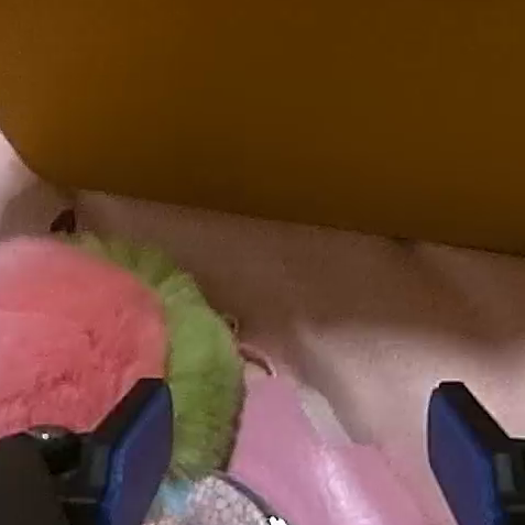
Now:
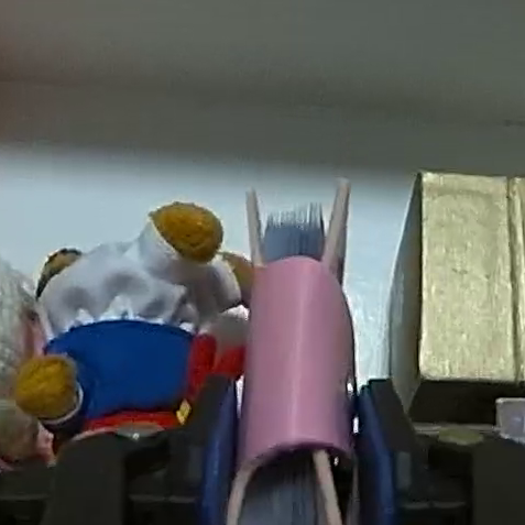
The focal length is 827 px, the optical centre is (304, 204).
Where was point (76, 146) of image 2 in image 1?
out of view
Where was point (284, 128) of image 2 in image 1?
out of view
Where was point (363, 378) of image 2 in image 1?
out of view
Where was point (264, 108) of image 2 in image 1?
out of view
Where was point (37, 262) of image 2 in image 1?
out of view
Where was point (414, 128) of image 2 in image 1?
out of view
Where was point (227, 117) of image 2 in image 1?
out of view
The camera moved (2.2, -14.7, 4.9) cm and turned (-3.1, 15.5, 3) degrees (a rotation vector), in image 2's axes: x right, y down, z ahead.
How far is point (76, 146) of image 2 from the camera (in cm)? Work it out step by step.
In image 1: out of view, so can't triangulate
Depth by eye ≈ 28.7 cm
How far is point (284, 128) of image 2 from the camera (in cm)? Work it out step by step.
In image 1: out of view, so can't triangulate
Depth by eye ≈ 29.2 cm
